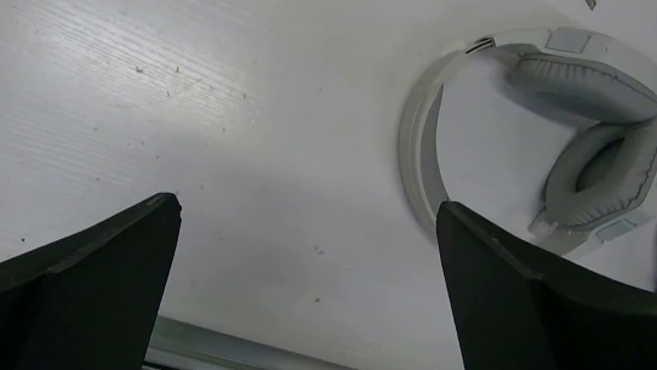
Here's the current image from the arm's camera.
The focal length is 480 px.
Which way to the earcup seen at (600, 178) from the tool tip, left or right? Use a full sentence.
From the hand's current position, the earcup seen at (600, 178) is to the right.
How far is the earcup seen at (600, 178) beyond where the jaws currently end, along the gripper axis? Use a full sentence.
Projected onto the approach axis, the distance from the fingertips to the earcup seen at (600, 178) comes to 14.8 cm.
